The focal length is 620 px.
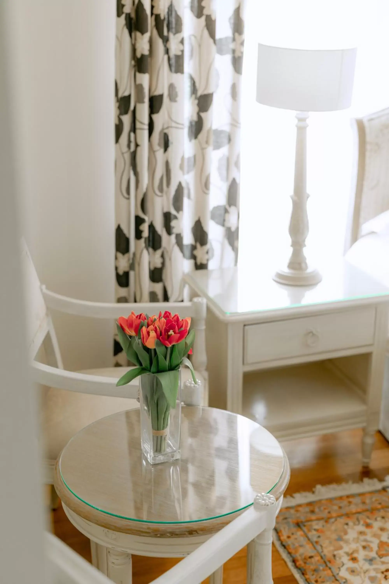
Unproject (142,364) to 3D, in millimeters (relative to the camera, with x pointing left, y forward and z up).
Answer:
(108, 1276, -148)

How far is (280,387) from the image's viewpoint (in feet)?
7.34

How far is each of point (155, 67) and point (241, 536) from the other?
1620mm

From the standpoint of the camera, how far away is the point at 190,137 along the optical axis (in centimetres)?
230

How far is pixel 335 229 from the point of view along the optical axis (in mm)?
2898

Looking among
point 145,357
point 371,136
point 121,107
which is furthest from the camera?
point 371,136

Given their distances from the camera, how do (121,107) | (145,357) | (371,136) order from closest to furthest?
(145,357)
(121,107)
(371,136)

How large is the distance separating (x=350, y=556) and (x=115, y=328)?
1.19 metres

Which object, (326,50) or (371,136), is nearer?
(326,50)

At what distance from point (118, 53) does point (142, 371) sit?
1271mm

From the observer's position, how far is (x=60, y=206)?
2.34 m

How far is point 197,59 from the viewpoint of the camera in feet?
7.21

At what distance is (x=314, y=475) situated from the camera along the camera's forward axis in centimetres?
220

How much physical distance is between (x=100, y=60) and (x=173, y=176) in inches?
19.3

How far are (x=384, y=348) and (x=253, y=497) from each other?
104 cm

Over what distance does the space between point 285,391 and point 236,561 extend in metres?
0.61

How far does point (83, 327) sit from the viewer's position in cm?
251

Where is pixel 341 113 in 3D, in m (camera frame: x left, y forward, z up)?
(-0.64, 2.72, 0.78)

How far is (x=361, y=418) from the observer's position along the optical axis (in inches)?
85.7

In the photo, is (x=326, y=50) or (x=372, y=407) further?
(x=372, y=407)

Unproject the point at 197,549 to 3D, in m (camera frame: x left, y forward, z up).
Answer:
(-0.01, 1.01, -0.42)

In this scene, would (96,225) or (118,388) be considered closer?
(118,388)

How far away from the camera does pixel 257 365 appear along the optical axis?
6.48ft
